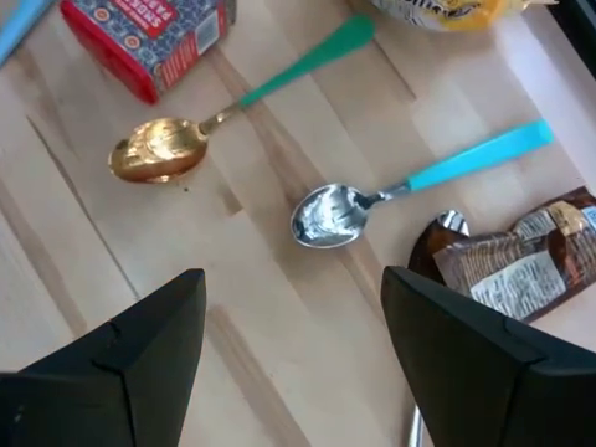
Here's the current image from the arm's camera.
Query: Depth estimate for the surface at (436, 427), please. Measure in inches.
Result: 3.6 in
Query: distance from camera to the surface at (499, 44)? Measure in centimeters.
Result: 30.4 cm
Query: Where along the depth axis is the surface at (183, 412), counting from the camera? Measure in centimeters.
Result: 8.8 cm
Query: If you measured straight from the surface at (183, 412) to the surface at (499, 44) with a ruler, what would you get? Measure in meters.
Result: 0.326 m
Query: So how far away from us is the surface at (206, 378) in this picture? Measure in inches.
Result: 9.8 in
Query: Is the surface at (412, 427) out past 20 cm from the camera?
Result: yes
